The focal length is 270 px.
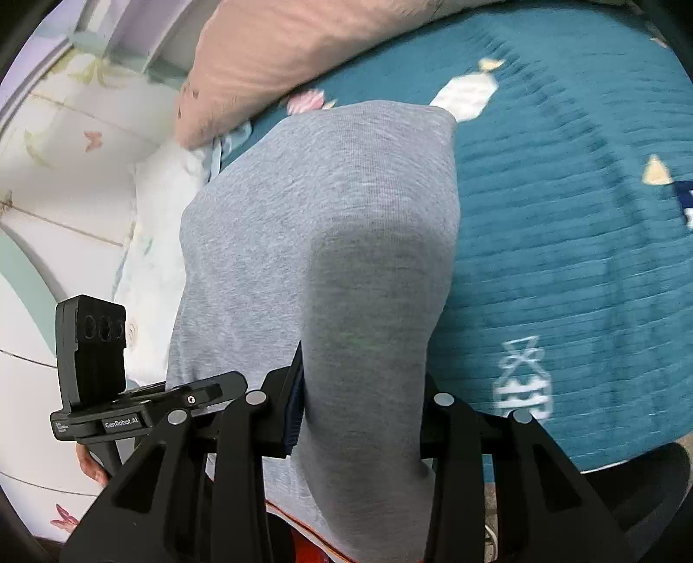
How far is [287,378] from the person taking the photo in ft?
0.292

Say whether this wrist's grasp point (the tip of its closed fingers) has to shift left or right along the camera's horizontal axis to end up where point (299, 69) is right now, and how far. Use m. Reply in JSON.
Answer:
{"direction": "left", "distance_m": 0.083}

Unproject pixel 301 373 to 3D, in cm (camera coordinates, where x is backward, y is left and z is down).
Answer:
(-9.2, 1.6, 3.3)

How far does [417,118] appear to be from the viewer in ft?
0.351

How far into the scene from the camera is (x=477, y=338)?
0.664 feet

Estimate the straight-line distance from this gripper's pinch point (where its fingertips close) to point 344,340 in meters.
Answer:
0.052

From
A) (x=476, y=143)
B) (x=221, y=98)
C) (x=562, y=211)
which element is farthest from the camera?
(x=221, y=98)

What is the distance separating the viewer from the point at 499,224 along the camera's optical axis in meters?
0.206

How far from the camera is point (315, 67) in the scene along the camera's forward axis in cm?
36.0

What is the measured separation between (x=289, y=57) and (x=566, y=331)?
0.543 metres

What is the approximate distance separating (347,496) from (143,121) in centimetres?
121.4

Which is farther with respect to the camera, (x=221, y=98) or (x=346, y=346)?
(x=221, y=98)

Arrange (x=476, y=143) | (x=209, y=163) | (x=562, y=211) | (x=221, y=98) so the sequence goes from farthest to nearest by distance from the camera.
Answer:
(x=209, y=163), (x=221, y=98), (x=476, y=143), (x=562, y=211)

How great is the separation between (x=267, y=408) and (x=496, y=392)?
0.192 meters

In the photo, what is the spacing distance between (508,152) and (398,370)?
0.248 meters

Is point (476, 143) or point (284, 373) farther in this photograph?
point (476, 143)

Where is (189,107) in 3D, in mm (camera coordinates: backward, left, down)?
(-422, 344, -387)

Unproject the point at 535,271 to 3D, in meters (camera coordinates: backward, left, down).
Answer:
(-0.182, -0.158, -0.009)

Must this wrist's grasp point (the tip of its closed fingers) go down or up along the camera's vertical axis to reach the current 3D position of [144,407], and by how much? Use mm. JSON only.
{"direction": "down", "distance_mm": 34}

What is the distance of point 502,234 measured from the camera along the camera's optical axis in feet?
0.666

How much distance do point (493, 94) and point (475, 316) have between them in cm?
25.6

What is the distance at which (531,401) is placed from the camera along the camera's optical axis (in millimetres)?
162

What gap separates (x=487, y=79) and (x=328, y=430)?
380 millimetres

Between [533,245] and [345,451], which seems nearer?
[345,451]

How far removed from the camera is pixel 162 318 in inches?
17.75

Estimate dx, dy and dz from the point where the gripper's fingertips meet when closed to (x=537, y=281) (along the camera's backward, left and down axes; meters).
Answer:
(-0.050, -0.157, -0.037)

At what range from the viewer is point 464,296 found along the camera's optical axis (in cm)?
21.5
